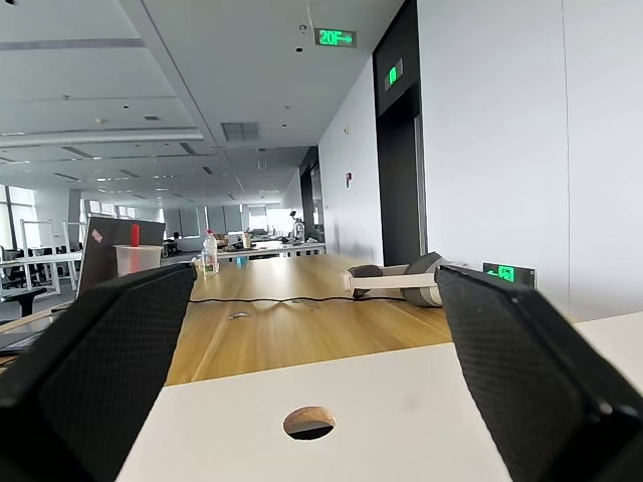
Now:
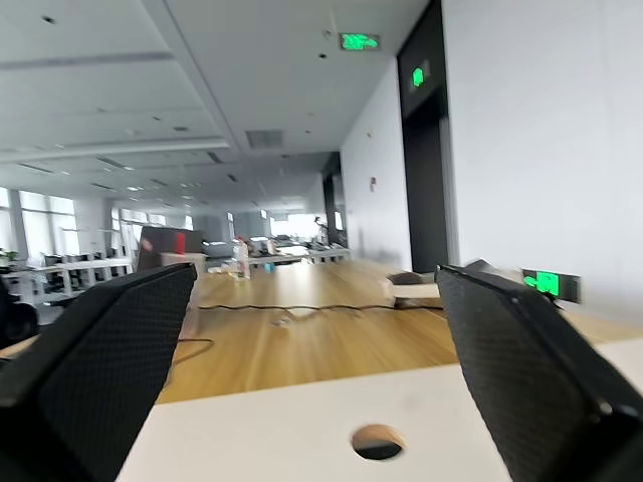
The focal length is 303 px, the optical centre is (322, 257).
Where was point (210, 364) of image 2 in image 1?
hidden
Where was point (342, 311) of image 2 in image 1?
[303, 303]
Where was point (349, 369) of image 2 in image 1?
[299, 357]
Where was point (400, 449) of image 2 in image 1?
[331, 429]
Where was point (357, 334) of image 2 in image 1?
[314, 325]
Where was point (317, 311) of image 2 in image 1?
[280, 303]
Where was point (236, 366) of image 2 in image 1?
[188, 357]
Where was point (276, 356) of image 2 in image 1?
[231, 347]
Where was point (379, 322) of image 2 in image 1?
[337, 313]
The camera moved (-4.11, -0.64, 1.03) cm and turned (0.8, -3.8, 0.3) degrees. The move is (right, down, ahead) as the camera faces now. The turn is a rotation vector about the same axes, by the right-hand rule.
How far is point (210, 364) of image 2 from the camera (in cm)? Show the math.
Match in image 1: hidden, so can't triangulate
Estimated depth: about 49.1 cm
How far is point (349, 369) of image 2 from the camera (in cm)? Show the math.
Match in image 1: (299, 357)
Lens distortion: small
Without the rotation = (299, 357) rotated by (-0.8, 3.8, -0.3) degrees = (320, 361)
Shift in x = 320 - 349 = -29 px
Pixels from centre = 320 - 322 = -2 px
Depth = (focal length * move right - pixels from centre * move ahead) / shift = (303 * (-4.11) - (-2) * 1.03) / (-29) = (-1245.33 - (-2.06)) / (-29) = -1243.27 / (-29) = 42.9 cm
